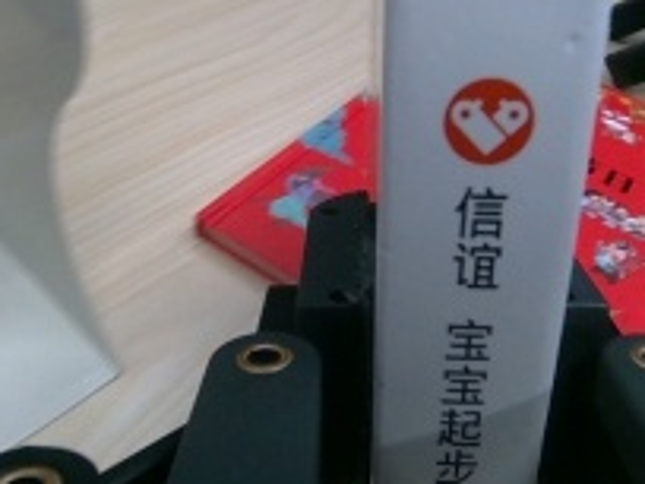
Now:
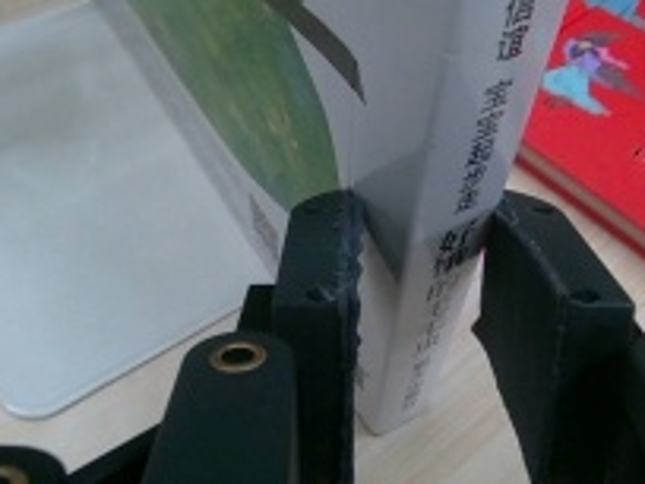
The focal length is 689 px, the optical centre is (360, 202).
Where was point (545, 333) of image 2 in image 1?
on the gripper
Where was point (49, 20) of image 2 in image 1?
out of view
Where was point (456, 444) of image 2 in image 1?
out of view
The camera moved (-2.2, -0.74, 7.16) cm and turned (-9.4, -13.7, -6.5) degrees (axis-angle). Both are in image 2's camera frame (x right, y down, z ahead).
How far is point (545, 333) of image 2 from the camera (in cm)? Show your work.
Same point in image 1: it moves with the camera, so can't triangulate
Estimated depth ≈ 7.8 cm
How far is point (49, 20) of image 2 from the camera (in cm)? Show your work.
Same point in image 1: out of view, so can't triangulate
Estimated depth ≈ 23.2 cm
